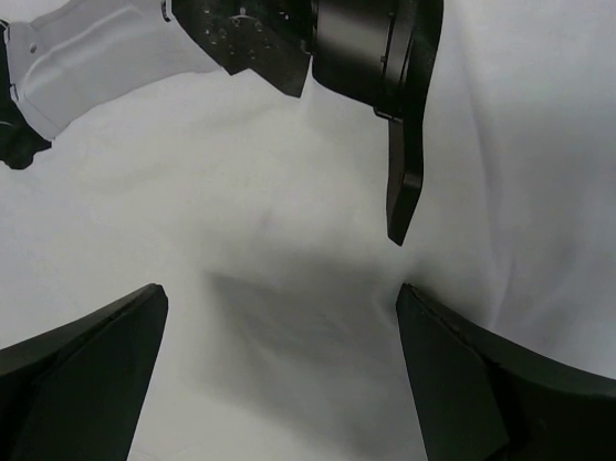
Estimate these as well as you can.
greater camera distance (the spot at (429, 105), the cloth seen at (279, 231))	The cloth seen at (279, 231)
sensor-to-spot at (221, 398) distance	20 centimetres
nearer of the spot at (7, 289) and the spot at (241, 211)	The spot at (241, 211)
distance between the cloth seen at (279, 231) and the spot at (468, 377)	9 centimetres
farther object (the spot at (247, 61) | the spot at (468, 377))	The spot at (247, 61)
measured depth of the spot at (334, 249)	15 centimetres
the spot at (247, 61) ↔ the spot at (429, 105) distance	6 centimetres
